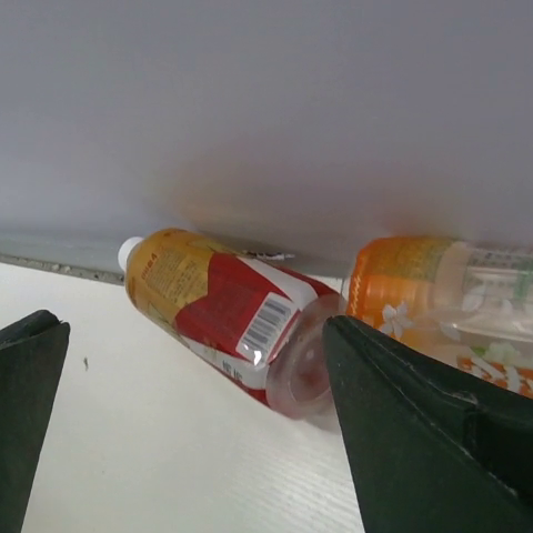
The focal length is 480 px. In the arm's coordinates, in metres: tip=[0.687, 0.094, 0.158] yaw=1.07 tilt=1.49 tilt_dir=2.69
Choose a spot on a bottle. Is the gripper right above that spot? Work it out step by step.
Bottle: pixel (241, 310)
Where the gripper would land: (351, 429)
Error right in the image ≈ -0.022 m
Error up in the image ≈ 0.045 m
Image right, in the arm's axes = (cos(yaw), sin(yaw)) = (cos(1.07), sin(1.07)) = (0.480, 0.877)
Image up, in the arm's axes = (-sin(yaw), cos(yaw)) = (-0.877, 0.480)
Move = error right × image right + error up × image up = -0.022 × (0.480, 0.877) + 0.045 × (-0.877, 0.480) = (-0.050, 0.002) m
Target = tip + move = (0.687, 0.094) + (-0.050, 0.002) = (0.637, 0.096) m
Distance to move = √((-0.050)² + 0.002²) = 0.050 m
Lined up (within 0.02 m)? 0.050 ≥ 0.02, so no
